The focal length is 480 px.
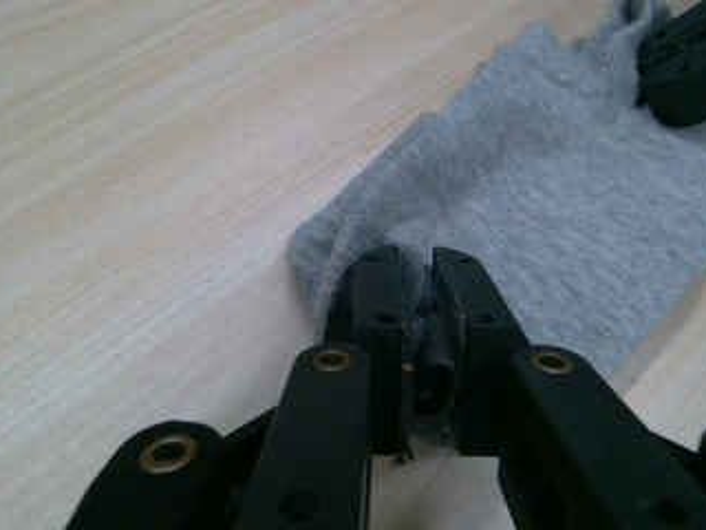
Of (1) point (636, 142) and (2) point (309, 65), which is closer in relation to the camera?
(1) point (636, 142)

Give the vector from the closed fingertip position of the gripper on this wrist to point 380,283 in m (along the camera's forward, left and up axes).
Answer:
(-0.026, 0.010, 0.004)

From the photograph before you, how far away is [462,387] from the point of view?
0.074 m

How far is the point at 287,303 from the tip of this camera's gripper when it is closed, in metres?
0.031

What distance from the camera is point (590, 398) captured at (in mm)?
60

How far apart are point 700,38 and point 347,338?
14.4cm

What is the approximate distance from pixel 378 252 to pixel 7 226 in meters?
0.096

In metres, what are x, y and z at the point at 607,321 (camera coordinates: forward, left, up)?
(0.097, -0.053, -0.012)

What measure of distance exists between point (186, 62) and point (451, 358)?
132 millimetres

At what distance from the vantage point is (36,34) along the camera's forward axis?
157mm

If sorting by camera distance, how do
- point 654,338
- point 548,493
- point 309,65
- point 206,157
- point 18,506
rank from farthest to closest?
point 309,65
point 206,157
point 654,338
point 18,506
point 548,493

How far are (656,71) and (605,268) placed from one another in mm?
81

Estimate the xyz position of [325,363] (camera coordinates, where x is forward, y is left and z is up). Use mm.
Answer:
(71, 4, -14)

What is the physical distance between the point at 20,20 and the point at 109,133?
59 mm

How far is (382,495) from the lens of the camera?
0.099 m

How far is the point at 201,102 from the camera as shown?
0.148m

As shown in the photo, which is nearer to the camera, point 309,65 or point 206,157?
point 206,157

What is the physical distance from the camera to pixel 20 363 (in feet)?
0.356

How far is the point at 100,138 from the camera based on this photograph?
0.139 meters

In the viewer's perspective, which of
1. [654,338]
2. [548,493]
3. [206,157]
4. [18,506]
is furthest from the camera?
[206,157]

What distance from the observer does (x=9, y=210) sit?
12.6 cm

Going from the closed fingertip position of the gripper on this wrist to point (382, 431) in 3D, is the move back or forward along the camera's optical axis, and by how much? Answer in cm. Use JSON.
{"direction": "back", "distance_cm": 3.7}

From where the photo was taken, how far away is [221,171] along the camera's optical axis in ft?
0.448

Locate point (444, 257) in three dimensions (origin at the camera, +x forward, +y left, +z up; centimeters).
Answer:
(9.5, -1.8, 0.2)

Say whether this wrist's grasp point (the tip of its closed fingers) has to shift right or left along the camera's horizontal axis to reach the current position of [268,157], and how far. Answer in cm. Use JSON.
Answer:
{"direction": "left", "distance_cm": 3.9}

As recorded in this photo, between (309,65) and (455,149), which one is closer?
(455,149)
